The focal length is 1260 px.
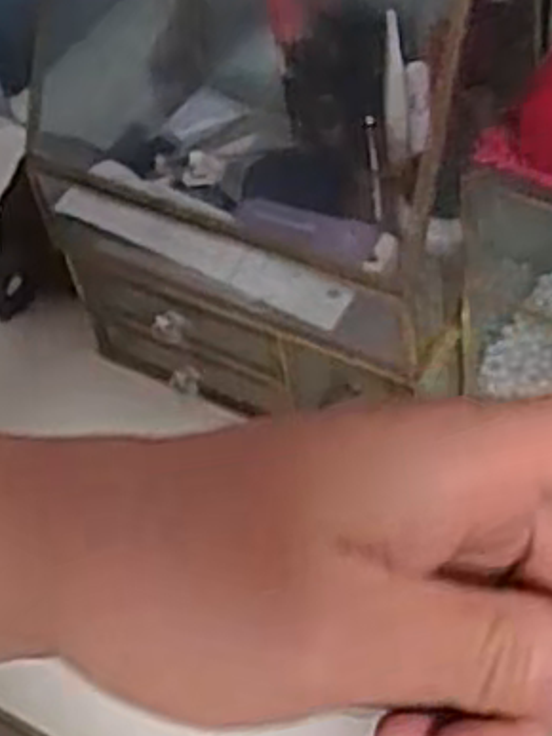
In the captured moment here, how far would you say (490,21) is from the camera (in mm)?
670

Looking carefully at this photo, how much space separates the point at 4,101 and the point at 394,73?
0.420 metres

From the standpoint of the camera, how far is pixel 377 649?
8.43 inches

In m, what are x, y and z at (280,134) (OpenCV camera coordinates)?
(0.004, -0.147, 0.789)

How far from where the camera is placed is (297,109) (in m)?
0.760

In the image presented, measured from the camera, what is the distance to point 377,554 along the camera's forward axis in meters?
0.219

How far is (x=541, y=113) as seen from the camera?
0.577 metres

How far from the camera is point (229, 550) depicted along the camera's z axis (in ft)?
0.713

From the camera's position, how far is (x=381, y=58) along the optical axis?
28.26 inches

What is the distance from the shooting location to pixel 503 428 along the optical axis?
0.727 feet

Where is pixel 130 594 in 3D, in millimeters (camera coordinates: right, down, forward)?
(-25, 40, 223)

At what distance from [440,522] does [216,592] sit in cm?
4.1

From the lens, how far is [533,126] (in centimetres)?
57.8

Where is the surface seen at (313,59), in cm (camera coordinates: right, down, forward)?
(2.3, -18.3, 74.4)
